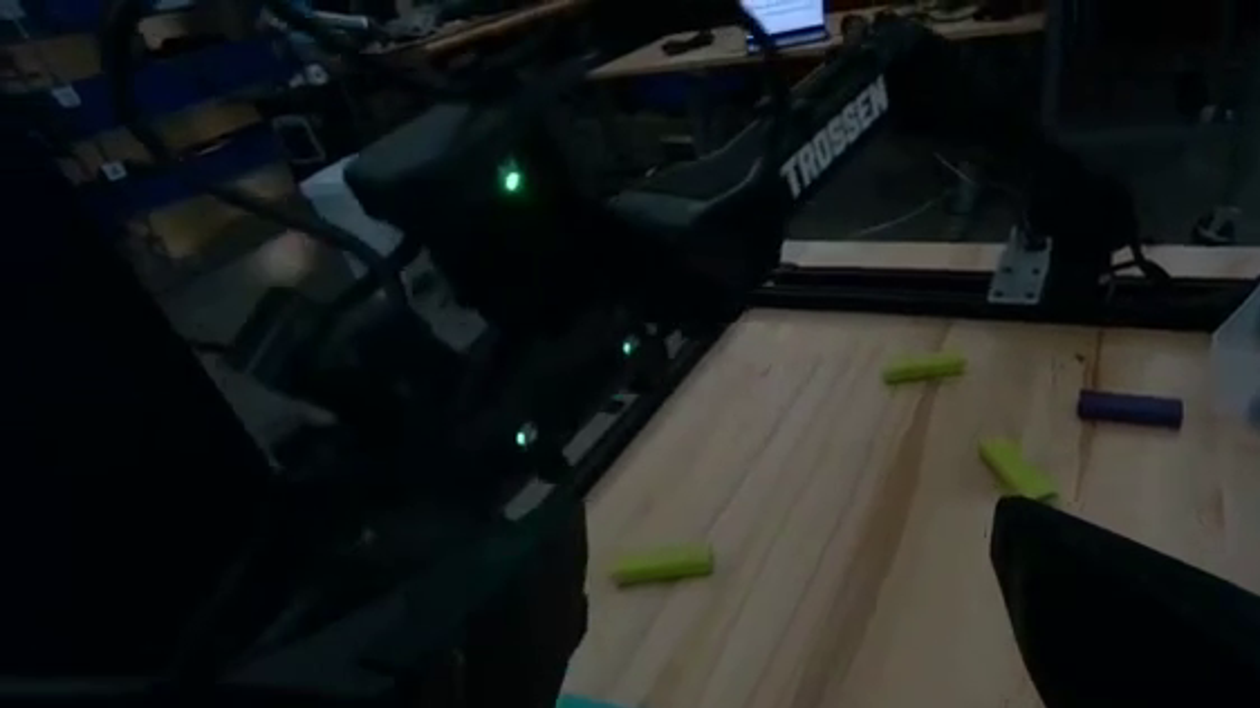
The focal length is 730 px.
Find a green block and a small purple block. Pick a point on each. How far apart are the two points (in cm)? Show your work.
Green block: pixel (664, 563), depth ~ 54.8 cm
Small purple block: pixel (1113, 406), depth ~ 59.4 cm
Difference in the image plane ~ 38.4 cm
Depth difference = 59.4 - 54.8 = 4.6 cm
Distance = sqrt(difference in the image plane**2 + depth difference**2) = sqrt(38.4**2 + 4.6**2) = 38.7 cm
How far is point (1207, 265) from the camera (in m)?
0.757
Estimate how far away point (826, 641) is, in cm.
47.8
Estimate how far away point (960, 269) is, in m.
0.828
